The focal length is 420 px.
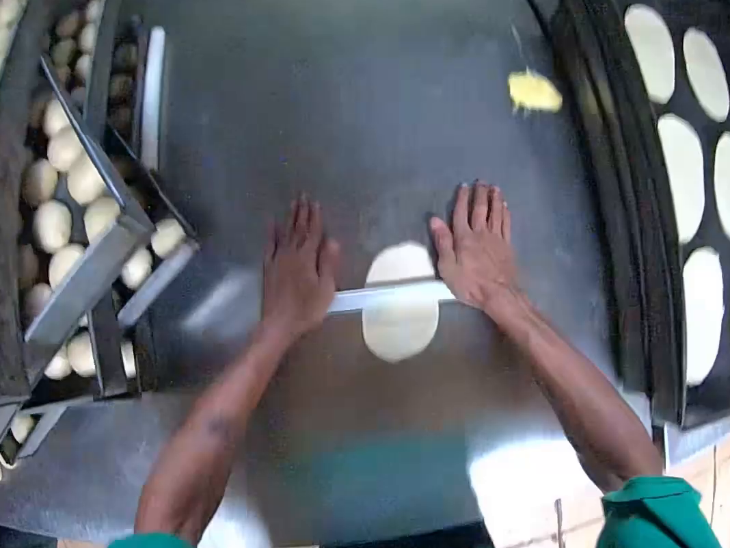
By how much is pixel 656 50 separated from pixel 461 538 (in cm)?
72.6

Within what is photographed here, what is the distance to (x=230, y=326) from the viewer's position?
52.6 centimetres

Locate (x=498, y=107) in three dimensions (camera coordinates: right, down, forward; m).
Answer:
(0.183, -0.233, 0.534)

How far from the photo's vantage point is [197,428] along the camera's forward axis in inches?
13.06

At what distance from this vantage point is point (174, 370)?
512 millimetres

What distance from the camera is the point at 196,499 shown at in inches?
11.54

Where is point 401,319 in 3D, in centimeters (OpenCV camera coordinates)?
(4.2, 5.2, 48.2)

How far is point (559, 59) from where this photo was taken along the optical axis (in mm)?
529

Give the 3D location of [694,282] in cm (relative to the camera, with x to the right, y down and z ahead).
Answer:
(39.0, 0.7, 38.8)

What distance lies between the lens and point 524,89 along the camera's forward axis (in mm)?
533

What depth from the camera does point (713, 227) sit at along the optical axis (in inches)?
15.79

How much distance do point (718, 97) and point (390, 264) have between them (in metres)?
0.559

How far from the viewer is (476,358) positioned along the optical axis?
0.480 meters

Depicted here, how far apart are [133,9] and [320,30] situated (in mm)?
424

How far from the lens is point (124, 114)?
0.497m

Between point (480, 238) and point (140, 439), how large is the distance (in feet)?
1.695
